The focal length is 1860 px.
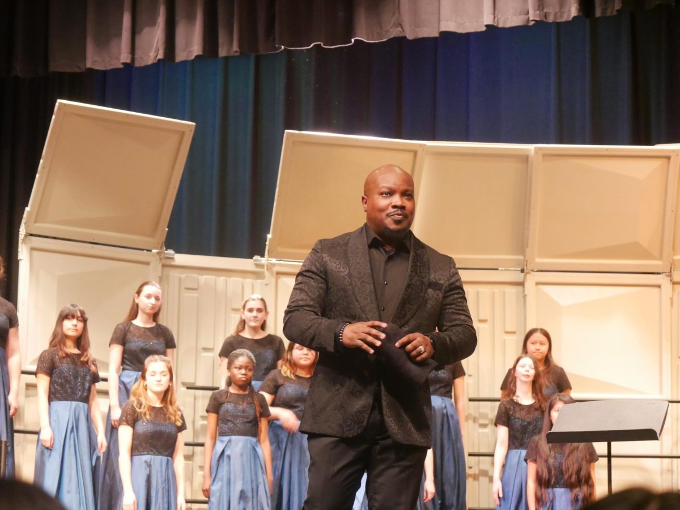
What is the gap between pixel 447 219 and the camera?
11.6 m

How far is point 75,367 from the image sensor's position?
951 centimetres

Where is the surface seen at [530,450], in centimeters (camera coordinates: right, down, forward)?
(97, 99, 946)

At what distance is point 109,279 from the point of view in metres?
10.8

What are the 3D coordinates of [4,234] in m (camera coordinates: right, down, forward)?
(-2.45, -0.15, 13.58)

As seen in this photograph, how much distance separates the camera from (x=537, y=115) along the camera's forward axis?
531 inches

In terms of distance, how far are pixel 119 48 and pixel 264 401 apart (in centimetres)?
341

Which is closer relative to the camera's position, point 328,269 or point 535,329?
point 328,269

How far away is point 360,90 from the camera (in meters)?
14.0

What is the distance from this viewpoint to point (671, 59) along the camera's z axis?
1297 centimetres

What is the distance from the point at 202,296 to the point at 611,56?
12.0 ft

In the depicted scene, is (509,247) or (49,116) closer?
(509,247)

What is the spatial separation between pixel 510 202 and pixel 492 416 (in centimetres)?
133

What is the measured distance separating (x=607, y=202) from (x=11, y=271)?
4.59m

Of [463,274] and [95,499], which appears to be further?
[463,274]

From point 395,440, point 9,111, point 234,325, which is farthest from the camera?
point 9,111

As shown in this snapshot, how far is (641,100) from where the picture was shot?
13.1 meters

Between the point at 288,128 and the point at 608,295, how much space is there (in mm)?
3623

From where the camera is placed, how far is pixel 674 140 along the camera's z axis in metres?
12.9

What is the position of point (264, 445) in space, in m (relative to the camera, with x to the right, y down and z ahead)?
(-0.39, 0.97, 9.50)

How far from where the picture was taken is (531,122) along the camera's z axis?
44.3 feet

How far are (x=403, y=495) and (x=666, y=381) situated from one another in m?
7.23

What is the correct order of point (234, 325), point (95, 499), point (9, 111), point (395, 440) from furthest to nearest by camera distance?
point (9, 111) > point (234, 325) > point (95, 499) > point (395, 440)
